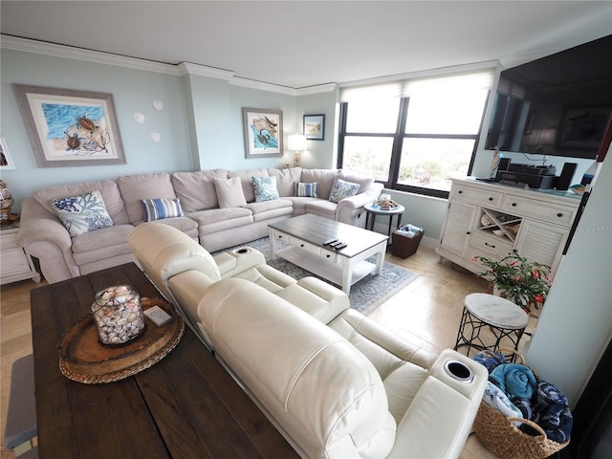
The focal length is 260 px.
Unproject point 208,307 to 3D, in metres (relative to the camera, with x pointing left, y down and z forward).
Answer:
(0.27, 0.22, 0.71)

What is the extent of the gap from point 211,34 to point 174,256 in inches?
89.7

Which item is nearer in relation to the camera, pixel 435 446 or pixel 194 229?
pixel 435 446

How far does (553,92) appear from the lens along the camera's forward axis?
2.02 meters

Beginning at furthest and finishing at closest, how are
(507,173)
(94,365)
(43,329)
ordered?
(507,173) → (43,329) → (94,365)

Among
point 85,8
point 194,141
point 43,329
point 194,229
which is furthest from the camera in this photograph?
point 194,141

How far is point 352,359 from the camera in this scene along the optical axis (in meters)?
0.51

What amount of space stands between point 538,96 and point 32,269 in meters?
4.91

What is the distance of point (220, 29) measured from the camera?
2188 mm

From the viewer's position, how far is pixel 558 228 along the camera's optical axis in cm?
203

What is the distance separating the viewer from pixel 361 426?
1.68 ft

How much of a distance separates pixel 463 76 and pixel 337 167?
7.44 feet

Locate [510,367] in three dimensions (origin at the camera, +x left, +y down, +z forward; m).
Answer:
(-1.04, 0.71, 1.31)

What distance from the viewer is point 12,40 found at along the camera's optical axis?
2.39 meters

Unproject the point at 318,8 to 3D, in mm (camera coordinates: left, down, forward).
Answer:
(-90, -1536, 1779)

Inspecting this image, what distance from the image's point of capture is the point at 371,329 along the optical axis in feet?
4.56

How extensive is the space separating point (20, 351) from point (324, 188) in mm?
3726

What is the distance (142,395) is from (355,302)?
1899 mm

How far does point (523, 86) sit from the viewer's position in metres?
2.27

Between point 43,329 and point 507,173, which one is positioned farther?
point 507,173

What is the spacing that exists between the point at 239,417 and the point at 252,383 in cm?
10

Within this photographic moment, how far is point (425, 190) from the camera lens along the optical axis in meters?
3.72
